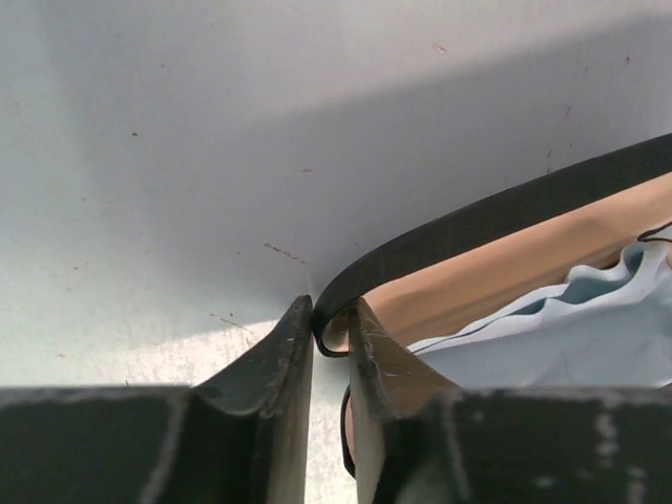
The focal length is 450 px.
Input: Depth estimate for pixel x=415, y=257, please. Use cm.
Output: 11.4 centimetres.
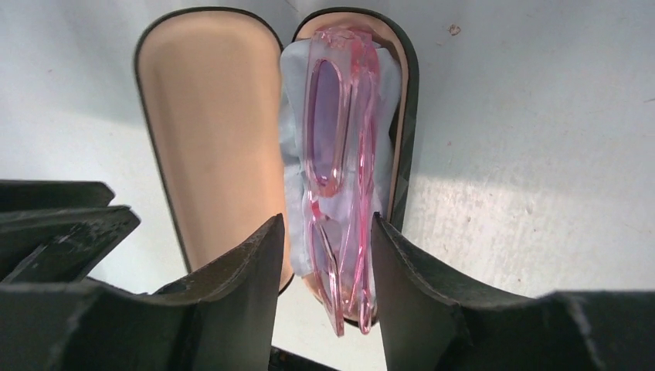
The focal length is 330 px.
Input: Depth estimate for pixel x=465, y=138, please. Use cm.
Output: 14.7 centimetres.
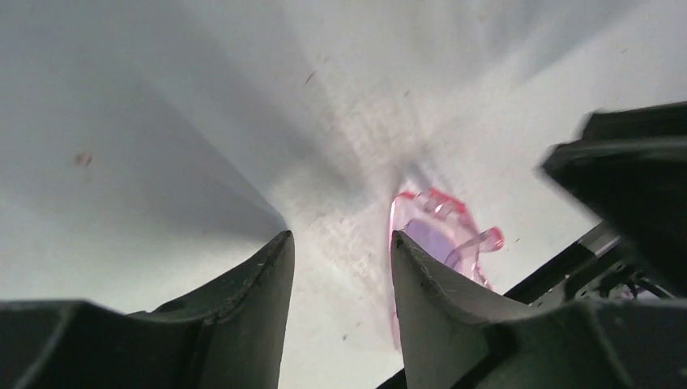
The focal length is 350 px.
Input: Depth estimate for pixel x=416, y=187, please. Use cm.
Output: 16.7 centimetres.
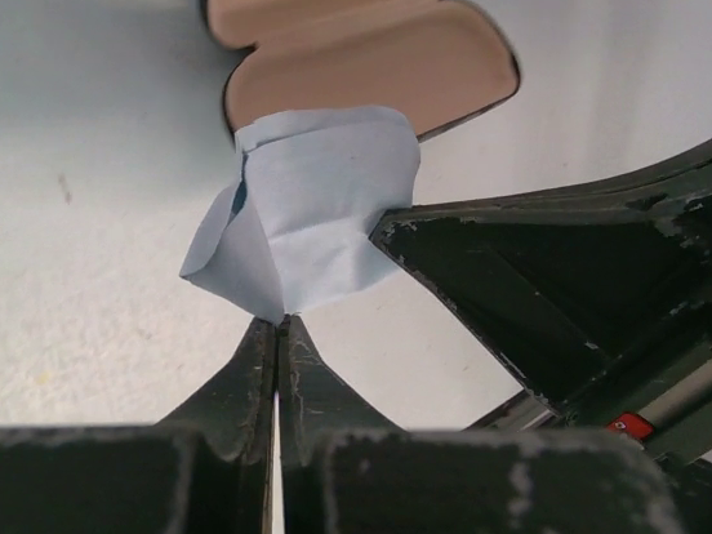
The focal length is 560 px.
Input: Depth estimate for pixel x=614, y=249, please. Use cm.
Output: 16.3 centimetres.
